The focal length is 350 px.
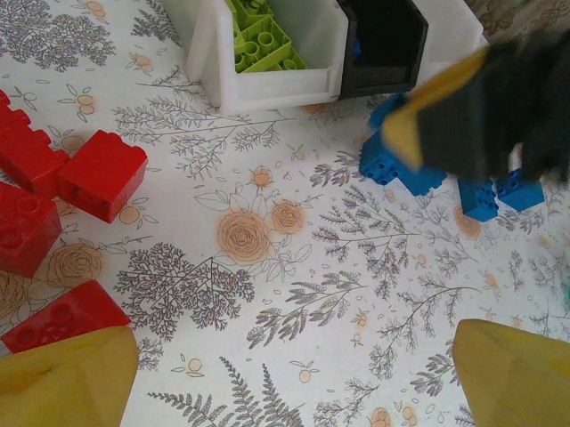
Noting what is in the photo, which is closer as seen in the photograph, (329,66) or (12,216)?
(12,216)

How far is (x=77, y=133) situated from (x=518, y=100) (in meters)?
0.262

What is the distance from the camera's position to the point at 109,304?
188 millimetres

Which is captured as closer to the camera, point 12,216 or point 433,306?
point 12,216

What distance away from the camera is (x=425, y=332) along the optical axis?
0.289 meters

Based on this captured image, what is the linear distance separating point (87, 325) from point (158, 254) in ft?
0.196

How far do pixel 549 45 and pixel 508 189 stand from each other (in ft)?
0.954

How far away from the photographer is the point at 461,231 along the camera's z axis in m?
0.367

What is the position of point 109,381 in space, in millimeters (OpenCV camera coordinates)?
(-43, 40, 82)

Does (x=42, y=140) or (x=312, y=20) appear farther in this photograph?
(x=312, y=20)

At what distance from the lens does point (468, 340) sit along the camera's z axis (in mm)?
87

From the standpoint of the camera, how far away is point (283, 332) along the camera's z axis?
0.236m

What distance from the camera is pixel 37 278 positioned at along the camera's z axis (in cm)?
18.8

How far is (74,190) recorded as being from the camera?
19.6 cm

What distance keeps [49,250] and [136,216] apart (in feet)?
0.168

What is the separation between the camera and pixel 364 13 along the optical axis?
403mm

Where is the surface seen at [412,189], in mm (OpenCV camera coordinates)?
(127, -25, 354)

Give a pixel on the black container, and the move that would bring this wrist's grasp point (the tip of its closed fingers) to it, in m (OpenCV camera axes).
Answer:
[385,40], offset (0.108, -0.231, 0.297)
